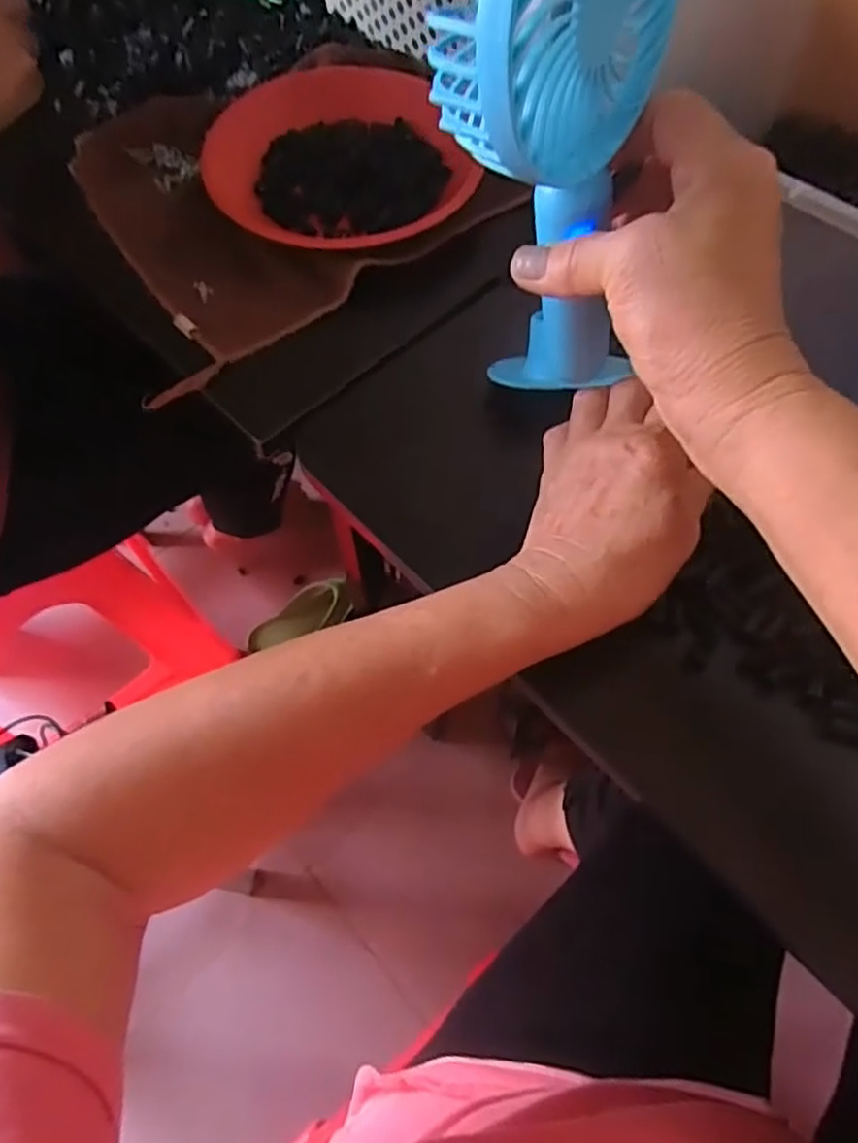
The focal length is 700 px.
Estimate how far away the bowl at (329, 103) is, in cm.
51.2
